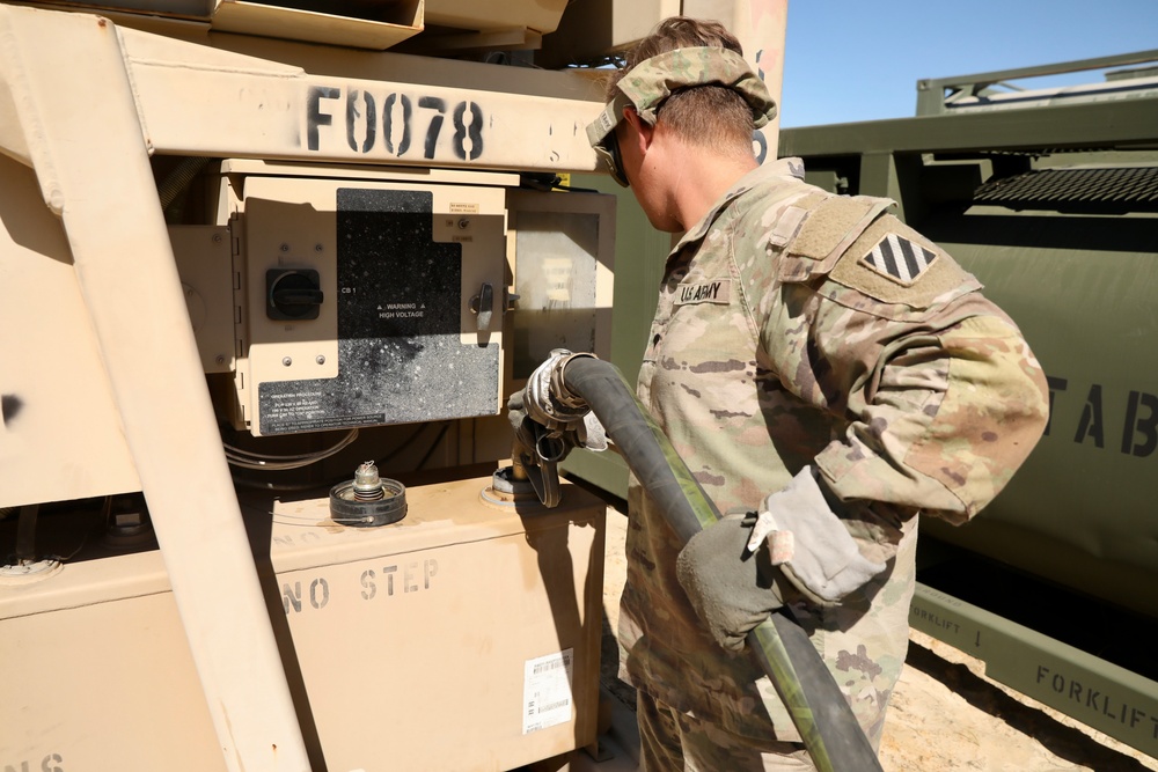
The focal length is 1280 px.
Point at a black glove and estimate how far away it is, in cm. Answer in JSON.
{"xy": [728, 580], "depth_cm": 133.0}
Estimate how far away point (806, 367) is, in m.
1.396
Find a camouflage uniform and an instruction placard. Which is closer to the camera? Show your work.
Camouflage uniform: at (828, 399), depth ≈ 139.4 cm
Instruction placard: at (547, 691), depth ≈ 197.7 cm
Depths: 139.4 < 197.7
Closer to the camera: camouflage uniform
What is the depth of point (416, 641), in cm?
182.5
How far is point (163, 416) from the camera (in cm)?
142.6
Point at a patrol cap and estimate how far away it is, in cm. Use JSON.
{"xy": [671, 81], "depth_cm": 157.5}
